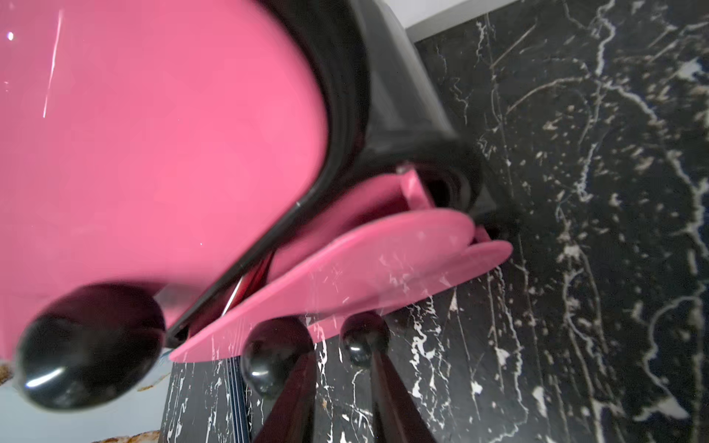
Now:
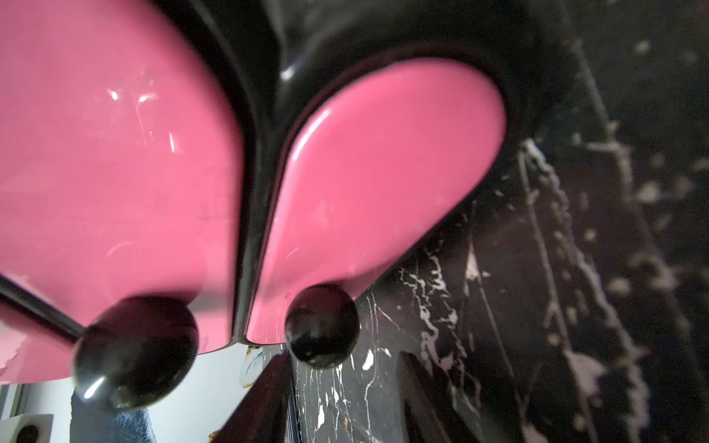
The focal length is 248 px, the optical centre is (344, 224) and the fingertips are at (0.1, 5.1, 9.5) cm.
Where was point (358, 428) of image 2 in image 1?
[340, 405]
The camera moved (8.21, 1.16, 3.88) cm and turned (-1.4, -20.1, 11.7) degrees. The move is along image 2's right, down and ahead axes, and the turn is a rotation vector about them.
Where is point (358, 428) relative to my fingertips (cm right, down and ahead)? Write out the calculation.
Match in image 1: (340, 405)
Lens distortion: small
Without the rotation = (340, 405) rotated by (1.4, 20.1, -11.7) degrees = (469, 398)
Disparity in x = 469 - 358 = 111 px
Pixels from centre = 469 - 344 = 125 px
Depth = (focal length * move right - pixels from centre * move ahead) / disparity = (248 * 8.21 - 125 * 3.88) / 111 = (2036.08 - 485) / 111 = 1551.08 / 111 = 14.0 cm
Right of the camera ~ 0.8 cm
Down from the camera ~ 10.7 cm
From the fingertips = (right, down, depth) - fingertips = (0.8, 10.7, 14.0) - (0.1, 5.1, 9.5) = (0.7, 5.6, 4.5) cm
Between the fingers? no
